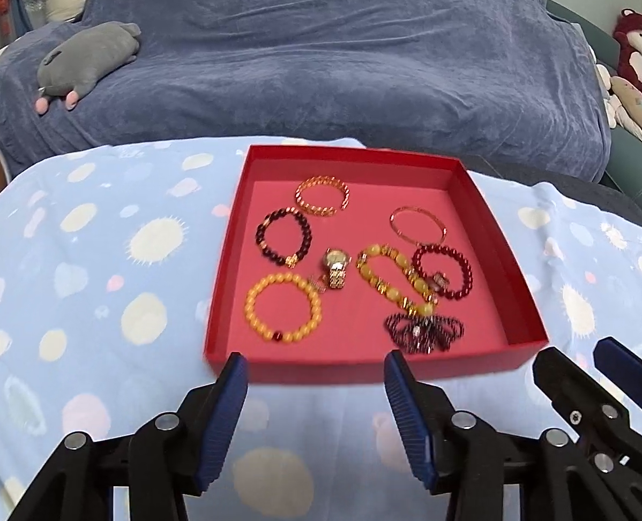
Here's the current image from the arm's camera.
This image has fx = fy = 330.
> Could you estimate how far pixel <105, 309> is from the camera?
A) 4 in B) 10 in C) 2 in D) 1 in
B
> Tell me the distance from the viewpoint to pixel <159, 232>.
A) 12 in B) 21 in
A
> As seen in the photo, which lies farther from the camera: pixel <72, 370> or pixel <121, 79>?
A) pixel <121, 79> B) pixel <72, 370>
A
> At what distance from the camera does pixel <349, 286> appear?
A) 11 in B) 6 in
A
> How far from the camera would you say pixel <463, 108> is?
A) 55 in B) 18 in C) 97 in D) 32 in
D
